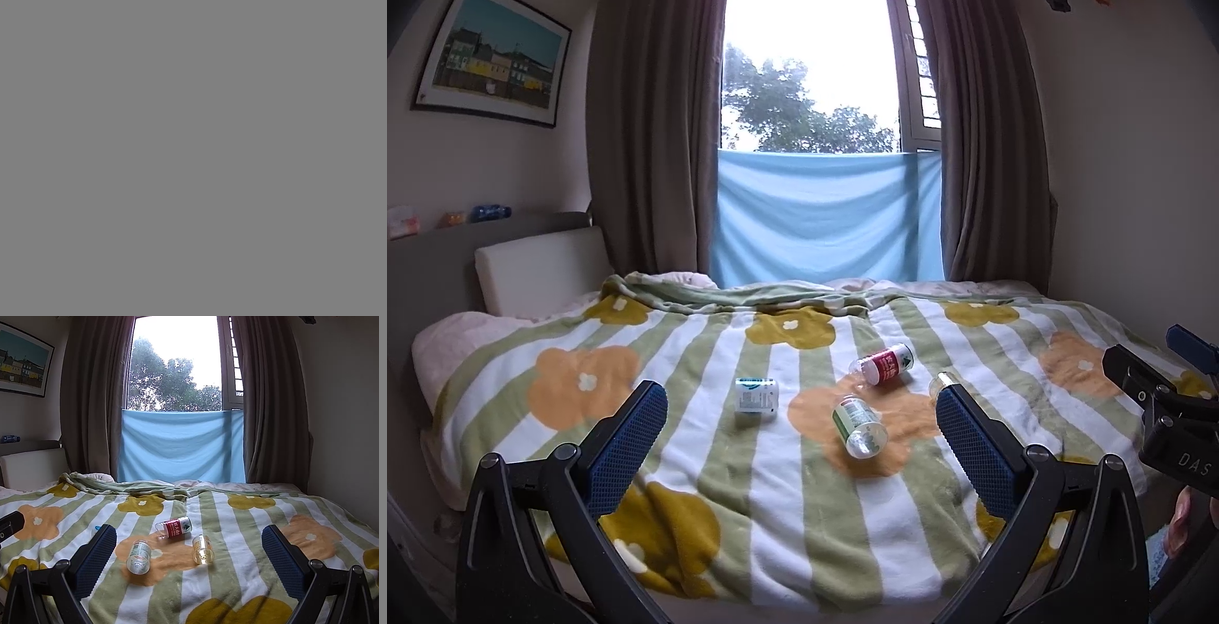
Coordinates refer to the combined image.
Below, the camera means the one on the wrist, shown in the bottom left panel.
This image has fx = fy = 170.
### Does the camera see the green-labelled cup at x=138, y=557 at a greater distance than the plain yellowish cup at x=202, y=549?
No.

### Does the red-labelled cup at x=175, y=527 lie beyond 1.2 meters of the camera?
No.

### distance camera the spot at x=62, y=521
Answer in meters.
0.552 meters.

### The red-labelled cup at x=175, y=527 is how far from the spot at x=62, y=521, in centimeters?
47.8 centimeters.

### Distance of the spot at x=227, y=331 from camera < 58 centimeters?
No.

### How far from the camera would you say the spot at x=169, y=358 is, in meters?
1.353 meters.

